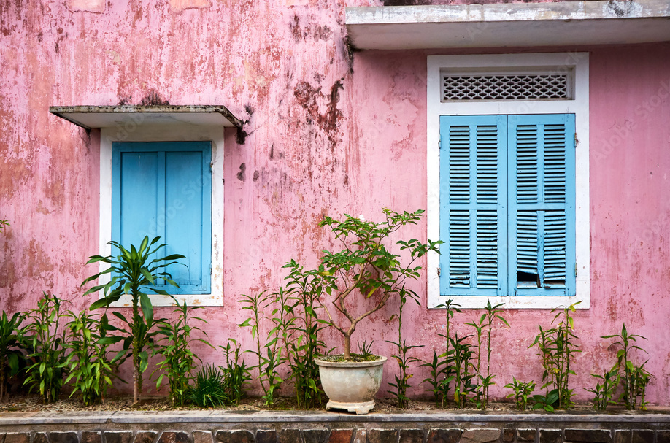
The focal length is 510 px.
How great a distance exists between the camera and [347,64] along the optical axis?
4.70 meters

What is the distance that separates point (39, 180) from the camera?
4795mm

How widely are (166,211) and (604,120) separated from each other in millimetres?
3994

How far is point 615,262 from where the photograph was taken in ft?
14.6

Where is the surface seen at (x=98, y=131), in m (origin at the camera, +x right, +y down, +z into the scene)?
(-2.19, -0.84, 4.80)

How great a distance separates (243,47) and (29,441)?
3.69m

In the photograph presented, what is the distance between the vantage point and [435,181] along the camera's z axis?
4.58 meters

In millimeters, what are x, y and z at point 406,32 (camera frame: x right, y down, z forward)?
(601, -1596, 4365)

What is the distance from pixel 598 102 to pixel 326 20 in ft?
8.32

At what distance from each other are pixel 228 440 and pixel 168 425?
478 mm

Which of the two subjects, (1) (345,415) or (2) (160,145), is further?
(2) (160,145)

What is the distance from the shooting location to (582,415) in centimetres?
390

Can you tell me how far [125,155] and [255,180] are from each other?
48.5 inches

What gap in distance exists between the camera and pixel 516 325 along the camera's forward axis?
4.45m

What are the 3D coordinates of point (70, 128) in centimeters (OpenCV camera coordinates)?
(-245, -86, 481)

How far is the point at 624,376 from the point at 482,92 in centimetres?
274

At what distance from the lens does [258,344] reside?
14.4 ft

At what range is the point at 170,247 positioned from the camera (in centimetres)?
468

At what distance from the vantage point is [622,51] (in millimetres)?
4565
